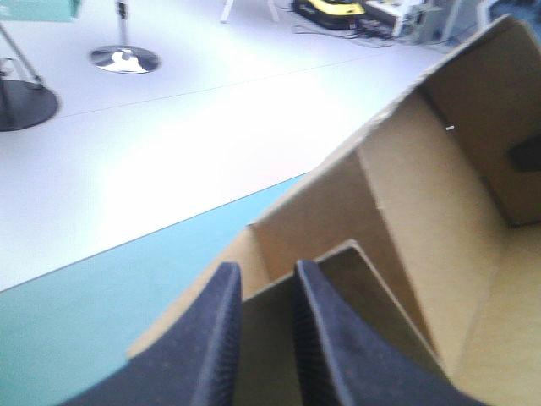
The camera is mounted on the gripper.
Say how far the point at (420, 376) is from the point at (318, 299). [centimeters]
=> Approx. 3.0 centimeters.
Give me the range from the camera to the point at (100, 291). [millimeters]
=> Approx. 477 millimeters.
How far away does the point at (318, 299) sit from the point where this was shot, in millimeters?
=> Approx. 93 millimeters.
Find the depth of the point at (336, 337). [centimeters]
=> Approx. 7.9 centimeters.
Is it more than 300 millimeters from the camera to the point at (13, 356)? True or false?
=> True.
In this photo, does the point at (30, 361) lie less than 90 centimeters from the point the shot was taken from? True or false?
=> True.
